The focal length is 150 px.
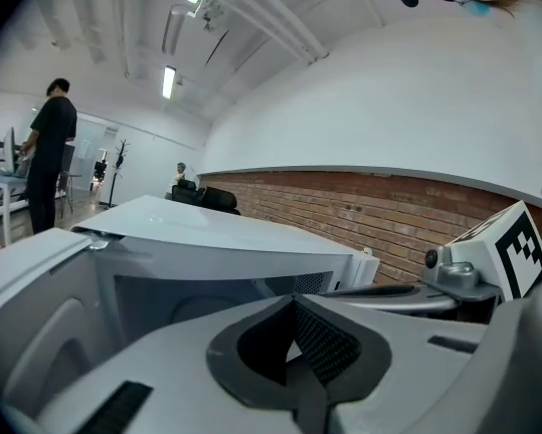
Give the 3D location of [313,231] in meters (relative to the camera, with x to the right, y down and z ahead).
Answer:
(0.304, 0.106, 1.068)

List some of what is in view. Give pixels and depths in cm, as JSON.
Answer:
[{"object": "microwave", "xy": [218, 236], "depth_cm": 15.1}]

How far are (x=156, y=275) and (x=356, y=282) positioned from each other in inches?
11.42

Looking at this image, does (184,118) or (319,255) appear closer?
(319,255)

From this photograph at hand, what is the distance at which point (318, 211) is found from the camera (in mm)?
1068

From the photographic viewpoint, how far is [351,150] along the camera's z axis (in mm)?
797

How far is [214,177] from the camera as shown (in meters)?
3.062

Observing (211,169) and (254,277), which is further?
(211,169)

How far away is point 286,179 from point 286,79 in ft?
4.593

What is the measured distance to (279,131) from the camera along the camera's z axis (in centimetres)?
140.5

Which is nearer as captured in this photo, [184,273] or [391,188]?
[184,273]

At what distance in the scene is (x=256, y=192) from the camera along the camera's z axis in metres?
1.726

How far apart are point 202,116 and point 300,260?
4.946 m

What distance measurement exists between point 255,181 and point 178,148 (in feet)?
10.453

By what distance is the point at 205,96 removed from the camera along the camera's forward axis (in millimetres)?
2901

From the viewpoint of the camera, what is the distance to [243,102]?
8.076 ft

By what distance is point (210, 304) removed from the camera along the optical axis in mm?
314

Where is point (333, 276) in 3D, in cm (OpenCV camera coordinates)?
(10.6, 10.4, 23.8)
